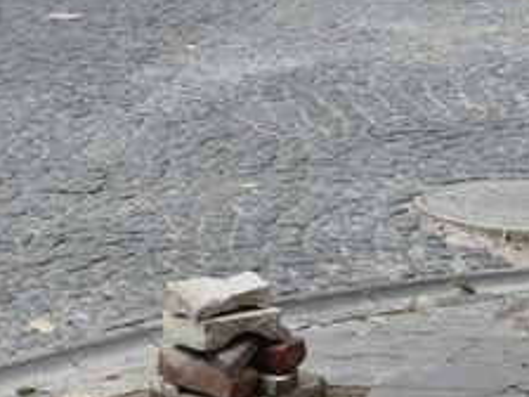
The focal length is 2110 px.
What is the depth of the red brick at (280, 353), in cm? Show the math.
Endpoints: (254, 363), (307, 353)
Actual span: about 22.1 cm
Apparent span = sqrt((307 - 254)^2 + (363 - 353)^2) = 54 px
Depth = focal length * actual span / apparent span = 2110 * 22.1 / 54 = 863.5 cm
